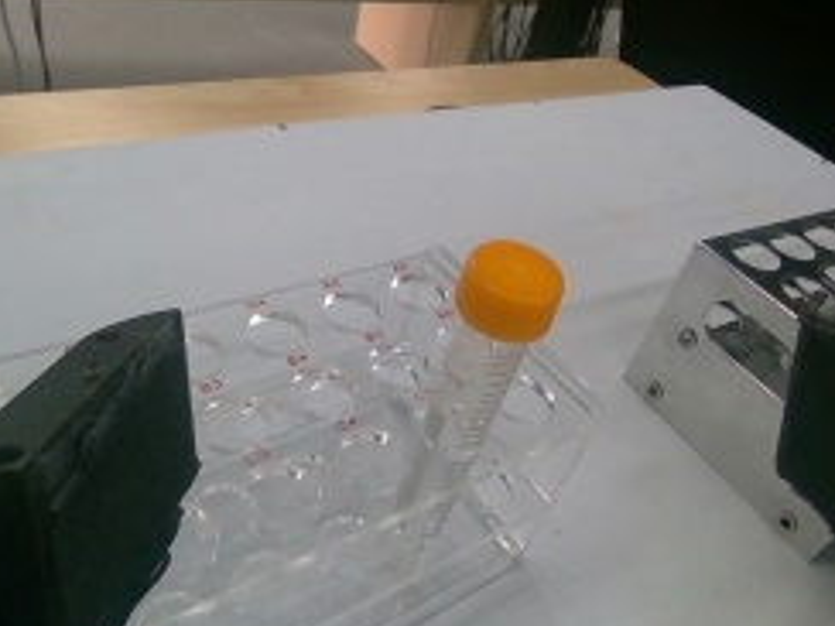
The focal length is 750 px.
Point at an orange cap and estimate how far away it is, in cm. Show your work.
Position in the image: (508, 292)
Endpoints: (462, 274), (555, 308)
Size in the image = sqrt((555 - 462)**2 + (308 - 274)**2) = 99 px
Actual size ~ 2.0 cm
Depth = focal length * actual size / size in the image = 750 * 2.0 / 99 = 15.2 cm
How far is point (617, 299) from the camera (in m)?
0.369
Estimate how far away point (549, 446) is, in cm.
19.4
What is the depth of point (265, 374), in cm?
18.7
